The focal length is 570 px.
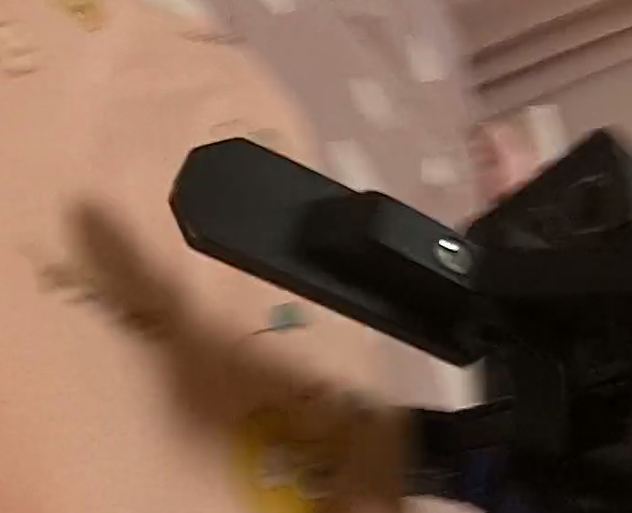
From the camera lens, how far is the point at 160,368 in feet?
0.42

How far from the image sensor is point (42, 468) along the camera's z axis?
0.09 m

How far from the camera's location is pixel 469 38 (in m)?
1.52

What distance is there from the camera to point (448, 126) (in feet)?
2.37

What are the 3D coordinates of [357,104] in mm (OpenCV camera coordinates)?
(37, -134, 485)

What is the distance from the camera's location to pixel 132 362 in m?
0.12

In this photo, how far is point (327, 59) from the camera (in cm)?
45.6

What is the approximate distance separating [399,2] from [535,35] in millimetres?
1107

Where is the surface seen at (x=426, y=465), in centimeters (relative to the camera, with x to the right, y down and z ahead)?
(3.1, 5.7, 14.6)

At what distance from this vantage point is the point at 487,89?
1.68 metres

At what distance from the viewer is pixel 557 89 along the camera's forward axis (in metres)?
1.68

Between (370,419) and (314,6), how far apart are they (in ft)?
1.42

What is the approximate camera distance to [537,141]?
815 millimetres

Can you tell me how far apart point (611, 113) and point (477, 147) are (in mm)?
1057

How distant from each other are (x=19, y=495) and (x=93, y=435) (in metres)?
0.02

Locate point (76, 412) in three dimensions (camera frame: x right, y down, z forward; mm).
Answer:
(-49, 31, 104)

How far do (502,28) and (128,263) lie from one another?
1639 millimetres
